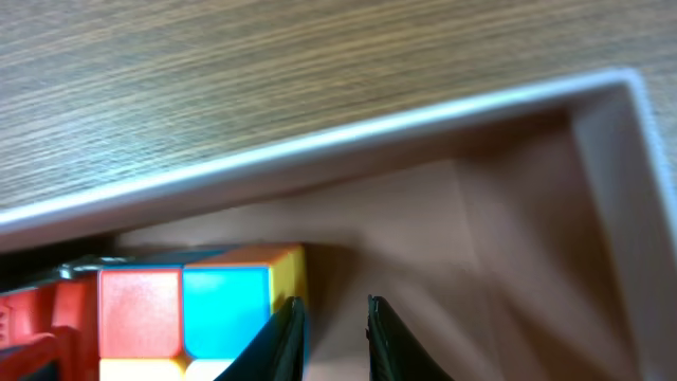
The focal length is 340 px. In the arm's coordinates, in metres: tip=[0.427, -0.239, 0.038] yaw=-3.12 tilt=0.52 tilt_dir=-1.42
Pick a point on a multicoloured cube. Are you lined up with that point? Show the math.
Multicoloured cube: pixel (188, 303)
Spot straight below the gripper: (344, 281)
Offset right in the picture: about -0.040 m
Offset up in the picture: about 0.003 m
Picture right, in the arm's axes = (cos(yaw), sin(yaw)) = (cos(-3.12), sin(-3.12)) = (-1.000, -0.022)
Picture up, in the arm's axes = (-sin(yaw), cos(yaw)) = (0.022, -1.000)
Move = offset right * picture right + offset up * picture up = -0.040 * (-1.000, -0.022) + 0.003 * (0.022, -1.000) = (0.040, -0.002) m
Target = tip + move = (0.427, -0.239) + (0.040, -0.002) = (0.467, -0.241) m
Distance to move = sqrt(0.040^2 + (-0.002)^2) = 0.040 m
Lined up (within 0.02 m)? 0.040 >= 0.02, so no
